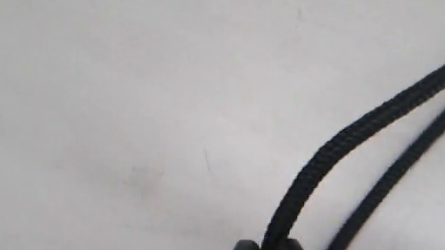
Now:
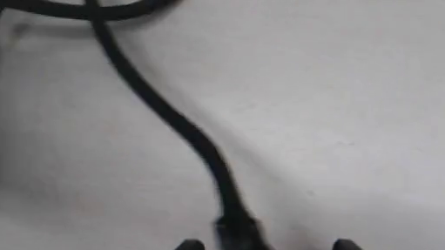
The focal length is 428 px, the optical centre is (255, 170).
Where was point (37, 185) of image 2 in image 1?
out of view
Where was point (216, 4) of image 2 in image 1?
out of view
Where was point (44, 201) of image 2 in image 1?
out of view
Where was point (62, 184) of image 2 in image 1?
out of view
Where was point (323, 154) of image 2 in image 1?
out of view
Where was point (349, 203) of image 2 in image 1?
out of view
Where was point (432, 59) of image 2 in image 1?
out of view
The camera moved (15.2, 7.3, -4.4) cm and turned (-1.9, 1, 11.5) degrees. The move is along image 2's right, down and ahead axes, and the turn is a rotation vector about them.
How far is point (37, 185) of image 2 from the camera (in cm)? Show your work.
Same point in image 1: out of view, so can't triangulate
Depth by eye ≈ 21.9 cm
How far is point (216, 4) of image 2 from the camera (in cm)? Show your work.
Same point in image 1: out of view, so can't triangulate
Depth by eye ≈ 20.1 cm
